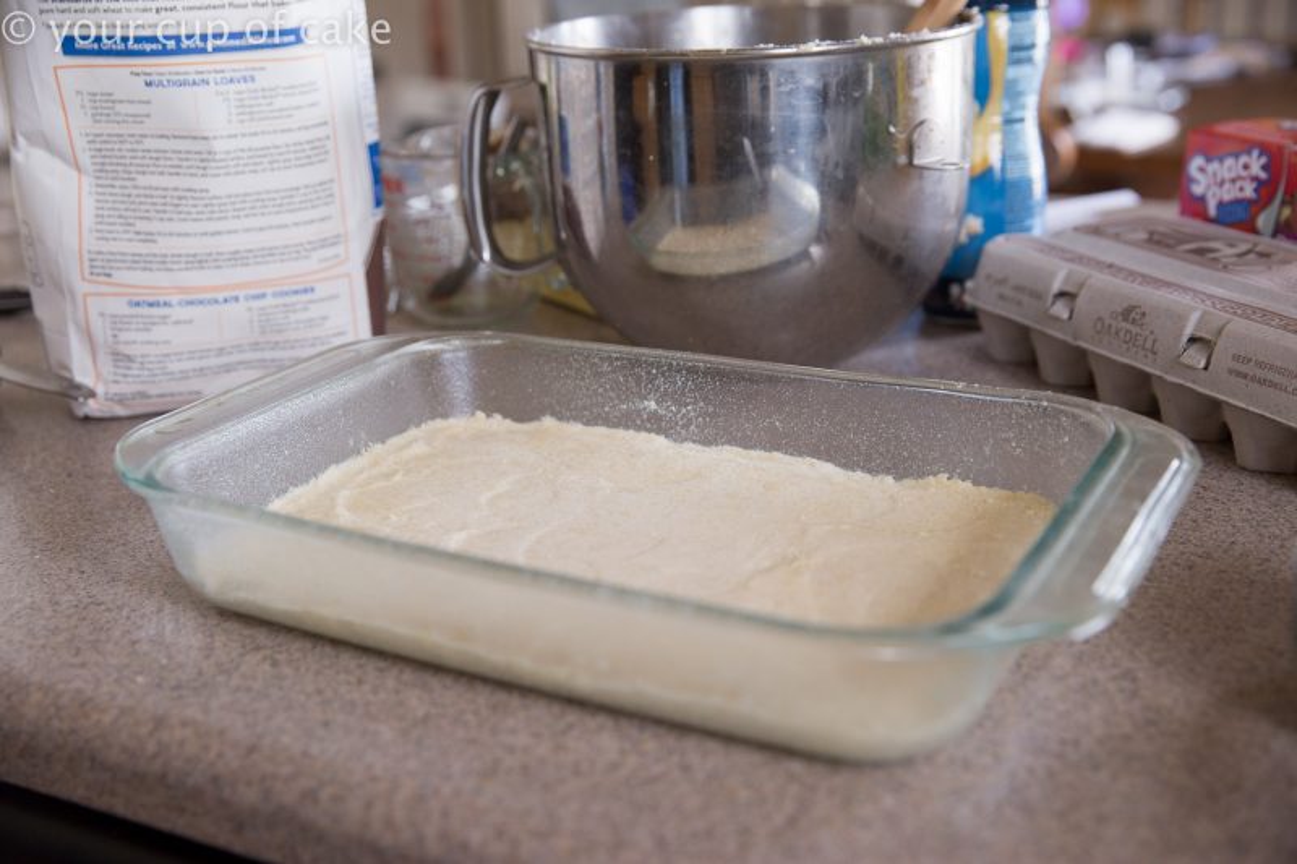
distance from camera to the mixing bowl handle at (483, 180): 0.959 m.
